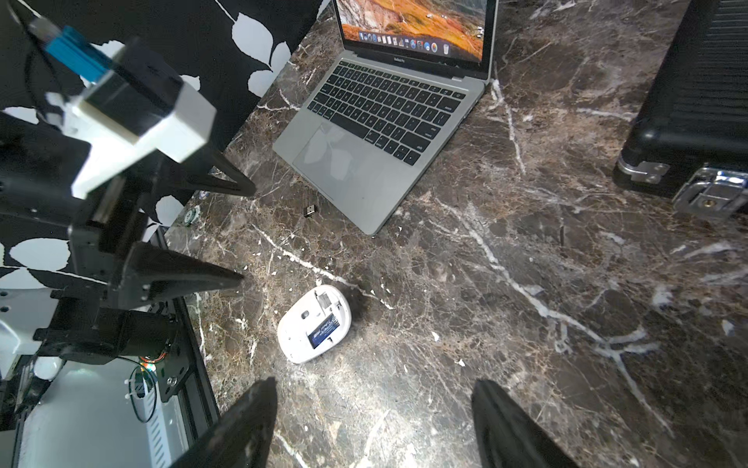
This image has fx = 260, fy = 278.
For reaching the silver laptop, does the white wireless mouse go up or down in the picture?
Answer:
up
Seen in this image, does the silver laptop lie right or left of the gripper?
Answer:
right
The white wireless mouse to the right of fingertips? Answer yes or no.
Answer:
no
